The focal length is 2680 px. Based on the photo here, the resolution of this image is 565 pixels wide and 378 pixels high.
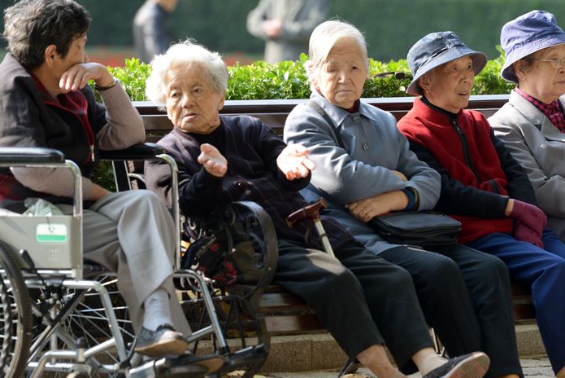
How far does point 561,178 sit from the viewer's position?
457 inches

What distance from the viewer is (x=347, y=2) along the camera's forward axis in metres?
61.0

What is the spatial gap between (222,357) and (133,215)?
2.19ft

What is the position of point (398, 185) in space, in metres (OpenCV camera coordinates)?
(0.46, -0.01, 10.68)

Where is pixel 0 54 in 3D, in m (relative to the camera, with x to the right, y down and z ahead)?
(-5.97, -2.85, 56.74)

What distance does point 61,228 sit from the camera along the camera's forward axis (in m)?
9.17

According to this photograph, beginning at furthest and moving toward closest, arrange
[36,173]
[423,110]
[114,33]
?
[114,33] → [423,110] → [36,173]

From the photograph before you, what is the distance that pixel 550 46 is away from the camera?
11759 mm

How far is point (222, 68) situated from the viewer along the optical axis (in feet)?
34.6

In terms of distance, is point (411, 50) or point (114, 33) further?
point (114, 33)

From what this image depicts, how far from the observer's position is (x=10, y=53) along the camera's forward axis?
9935mm

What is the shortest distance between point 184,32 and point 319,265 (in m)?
55.6

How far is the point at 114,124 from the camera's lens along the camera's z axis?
10290mm

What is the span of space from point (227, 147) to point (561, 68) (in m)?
1.97

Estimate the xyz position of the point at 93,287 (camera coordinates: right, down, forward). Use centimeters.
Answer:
(-65, 34, 920)

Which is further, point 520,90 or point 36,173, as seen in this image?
point 520,90

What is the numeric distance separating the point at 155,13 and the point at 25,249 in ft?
67.5

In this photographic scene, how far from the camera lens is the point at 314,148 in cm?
1076

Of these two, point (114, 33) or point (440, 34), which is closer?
point (440, 34)

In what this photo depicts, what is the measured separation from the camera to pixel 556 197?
1153 cm

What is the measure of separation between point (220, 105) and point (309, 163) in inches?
23.3

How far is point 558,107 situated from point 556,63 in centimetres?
36

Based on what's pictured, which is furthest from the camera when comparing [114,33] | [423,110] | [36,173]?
[114,33]
